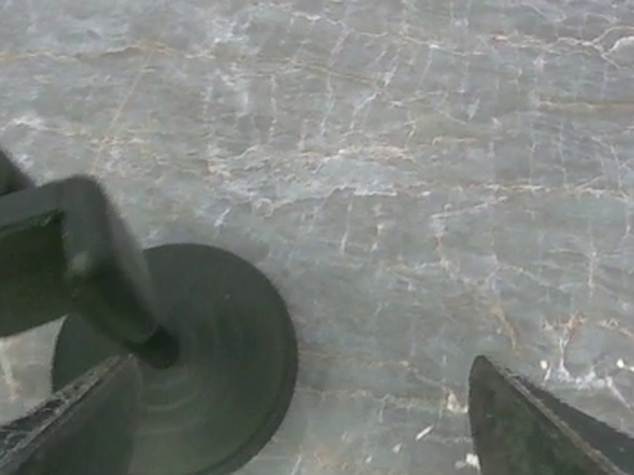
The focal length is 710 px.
[INFO] depth to the spot at pixel (423, 418) (cm): 29.7
[INFO] closest between the spot at pixel (412, 450) and the spot at pixel (215, 152): spot at pixel (412, 450)
[INFO] the spot at pixel (192, 150) camera range (cm): 37.1
